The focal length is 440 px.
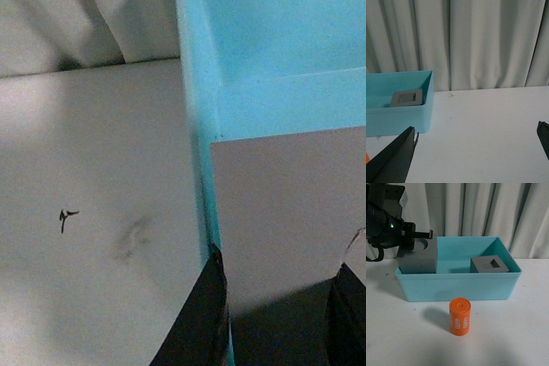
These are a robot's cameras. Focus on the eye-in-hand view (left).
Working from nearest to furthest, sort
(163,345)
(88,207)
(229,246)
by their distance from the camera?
(163,345), (229,246), (88,207)

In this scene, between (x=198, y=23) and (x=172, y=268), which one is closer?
(x=198, y=23)

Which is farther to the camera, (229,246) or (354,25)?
(354,25)

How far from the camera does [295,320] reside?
3.43 inches

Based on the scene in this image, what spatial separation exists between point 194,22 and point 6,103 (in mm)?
171

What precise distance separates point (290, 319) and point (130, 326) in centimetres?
17.8

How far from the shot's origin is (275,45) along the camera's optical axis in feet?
0.86

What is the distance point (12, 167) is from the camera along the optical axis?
11.88 inches

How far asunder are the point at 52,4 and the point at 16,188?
0.388 feet

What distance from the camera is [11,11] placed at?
0.26 m

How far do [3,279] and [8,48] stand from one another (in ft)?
0.49

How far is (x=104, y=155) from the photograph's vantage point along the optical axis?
295 mm

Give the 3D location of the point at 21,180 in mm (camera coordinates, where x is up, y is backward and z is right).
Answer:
(2, -297, -105)

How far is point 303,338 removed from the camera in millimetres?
86

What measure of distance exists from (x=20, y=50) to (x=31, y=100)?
37mm

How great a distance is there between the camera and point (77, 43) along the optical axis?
29.5 centimetres

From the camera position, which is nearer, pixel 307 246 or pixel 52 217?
pixel 307 246

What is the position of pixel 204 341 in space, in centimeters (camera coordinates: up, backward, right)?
(-2.6, -7.2, 0.4)

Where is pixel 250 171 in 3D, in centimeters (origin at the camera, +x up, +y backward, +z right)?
(0.3, -9.5, 1.5)

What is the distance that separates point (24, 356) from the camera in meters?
0.25

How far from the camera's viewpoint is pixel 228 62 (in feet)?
0.90

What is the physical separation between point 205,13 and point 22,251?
0.18 m

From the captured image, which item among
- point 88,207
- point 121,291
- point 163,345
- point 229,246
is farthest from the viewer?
point 88,207
